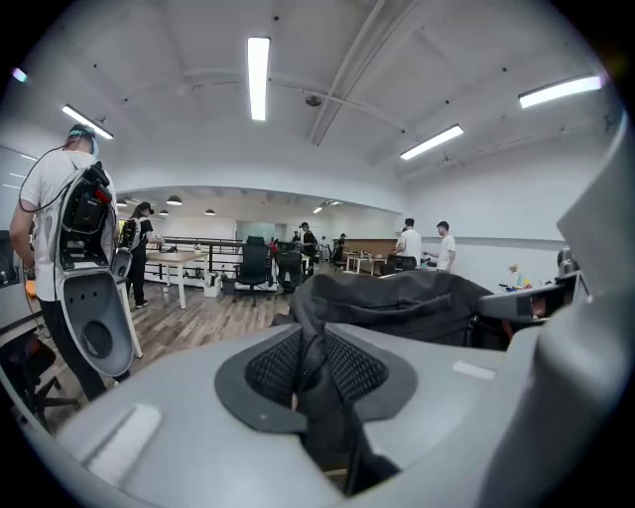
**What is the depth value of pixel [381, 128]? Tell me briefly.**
Around 2.40 metres.

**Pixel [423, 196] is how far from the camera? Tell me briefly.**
Maybe 3.44 metres.

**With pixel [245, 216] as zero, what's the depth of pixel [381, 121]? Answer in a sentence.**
That's about -2.53 metres.

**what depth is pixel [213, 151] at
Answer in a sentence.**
It's roughly 2.55 metres from the lens.

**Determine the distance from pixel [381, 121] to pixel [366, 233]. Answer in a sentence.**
They're about 4.03 metres apart.

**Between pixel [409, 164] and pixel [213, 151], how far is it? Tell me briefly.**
Around 4.82 metres.

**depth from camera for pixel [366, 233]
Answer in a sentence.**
I'd say 5.73 metres.

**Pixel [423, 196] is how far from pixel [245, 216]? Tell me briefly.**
Around 5.49 metres, point to point.

